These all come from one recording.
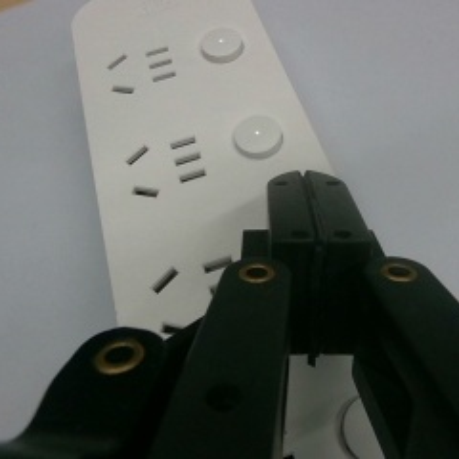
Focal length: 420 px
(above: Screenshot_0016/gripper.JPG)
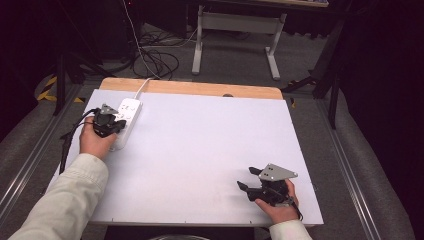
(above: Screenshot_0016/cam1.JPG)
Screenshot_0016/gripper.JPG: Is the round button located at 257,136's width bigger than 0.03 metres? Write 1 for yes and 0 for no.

0

